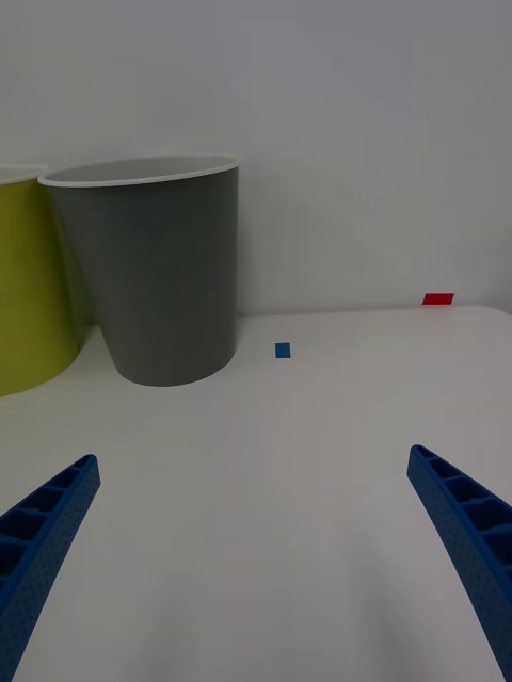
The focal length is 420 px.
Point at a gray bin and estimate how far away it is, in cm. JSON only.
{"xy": [160, 272], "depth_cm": 40.5}
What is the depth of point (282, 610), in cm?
26.5
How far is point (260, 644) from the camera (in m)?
0.248
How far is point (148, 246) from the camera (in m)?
0.386
